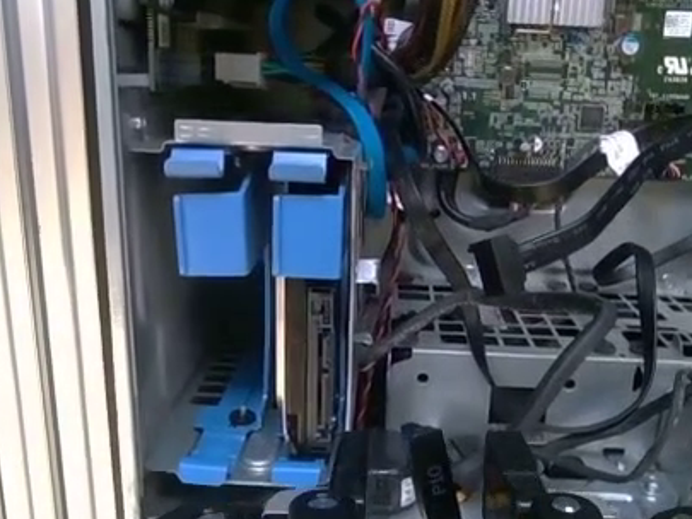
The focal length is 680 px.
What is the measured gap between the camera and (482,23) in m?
0.311

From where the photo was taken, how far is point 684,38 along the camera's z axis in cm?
30.6

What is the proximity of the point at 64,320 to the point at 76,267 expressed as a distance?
0.110 ft

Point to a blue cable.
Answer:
(281,26)

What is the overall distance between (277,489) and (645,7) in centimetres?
26.3

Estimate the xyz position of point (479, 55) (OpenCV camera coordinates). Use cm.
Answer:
(6.3, -9.7, 31.5)

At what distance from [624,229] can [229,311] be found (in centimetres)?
20.5

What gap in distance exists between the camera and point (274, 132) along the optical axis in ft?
0.651

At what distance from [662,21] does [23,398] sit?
40.5 cm

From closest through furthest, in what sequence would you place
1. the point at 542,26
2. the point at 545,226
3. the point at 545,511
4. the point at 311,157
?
the point at 545,511, the point at 311,157, the point at 542,26, the point at 545,226

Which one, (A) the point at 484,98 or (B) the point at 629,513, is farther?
(A) the point at 484,98

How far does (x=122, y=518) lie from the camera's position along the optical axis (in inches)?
8.98

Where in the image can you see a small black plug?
(434,485)

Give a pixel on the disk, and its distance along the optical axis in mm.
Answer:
(306, 367), 225 mm

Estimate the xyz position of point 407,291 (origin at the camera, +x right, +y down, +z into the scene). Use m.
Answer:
(0.031, 0.016, 0.340)

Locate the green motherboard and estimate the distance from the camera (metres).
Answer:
[593,53], 0.311 metres

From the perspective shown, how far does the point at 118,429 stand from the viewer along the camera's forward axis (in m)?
0.219

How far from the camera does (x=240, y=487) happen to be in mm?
229

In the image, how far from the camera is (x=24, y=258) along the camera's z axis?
1.260 feet

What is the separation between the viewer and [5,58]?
35.4 cm

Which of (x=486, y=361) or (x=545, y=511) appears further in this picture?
(x=486, y=361)
